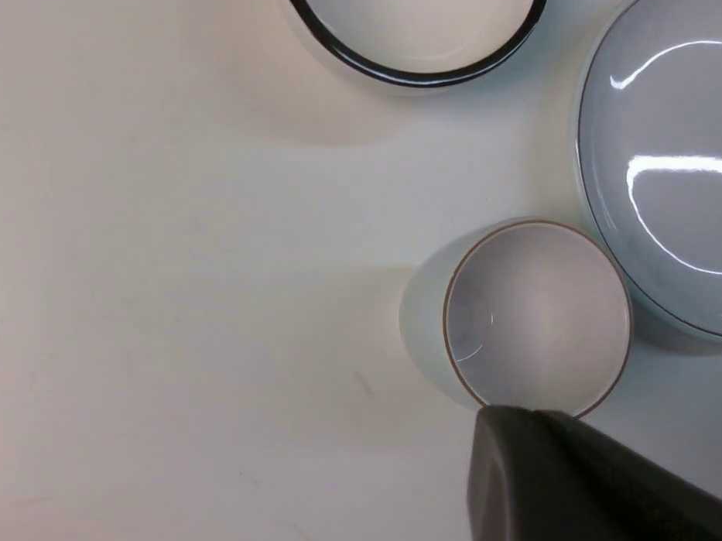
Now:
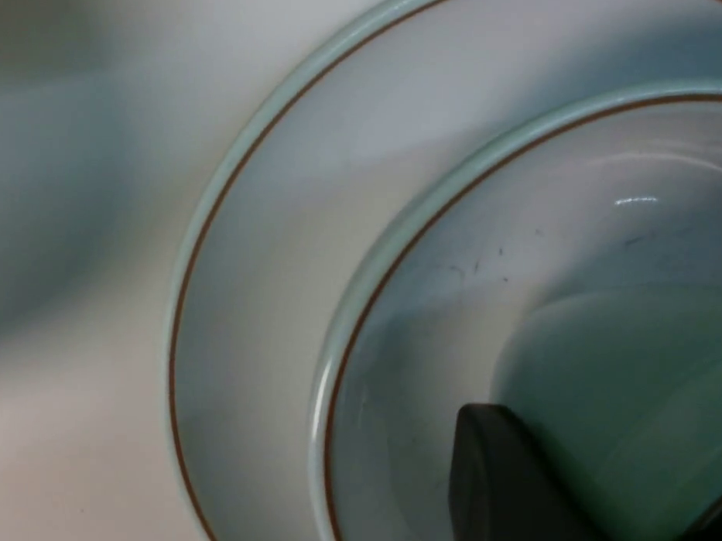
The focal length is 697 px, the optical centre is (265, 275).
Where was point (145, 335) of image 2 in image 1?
[550, 117]
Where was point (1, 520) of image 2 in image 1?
[461, 190]
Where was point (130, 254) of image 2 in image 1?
[552, 77]
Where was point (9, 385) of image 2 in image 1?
[485, 122]
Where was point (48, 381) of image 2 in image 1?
[502, 125]
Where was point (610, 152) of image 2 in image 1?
out of view
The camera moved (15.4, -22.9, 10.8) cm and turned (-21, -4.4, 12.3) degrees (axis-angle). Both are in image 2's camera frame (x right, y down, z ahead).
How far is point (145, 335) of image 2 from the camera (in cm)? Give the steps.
Match in image 1: (550, 117)
Lens distortion: small
With the camera's turn undone = (550, 117) rotated by (21, 4.4, -12.3) degrees = (597, -287)
Parallax in y = -287 - 335 = -622 px
Pixels from centre = -287 - 275 = -562 px
Depth = (focal length * move down - pixels from centre * move ahead) / parallax = (697 * (-22.9) - (-562) * 10.8) / (-622) = (-15961.3 - (-6069.6)) / (-622) = -9891.7 / (-622) = 15.9 cm
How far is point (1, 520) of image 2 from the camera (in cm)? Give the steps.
Match in image 1: (461, 190)
Lens distortion: small
With the camera's turn undone = (461, 190) rotated by (21, 4.4, -12.3) degrees = (495, -155)
Parallax in y = -155 - 520 = -675 px
Pixels from centre = -155 - 275 = -430 px
Depth = (focal length * move down - pixels from centre * move ahead) / parallax = (697 * (-22.9) - (-430) * 10.8) / (-675) = (-15961.3 - (-4644)) / (-675) = -11317.3 / (-675) = 16.8 cm
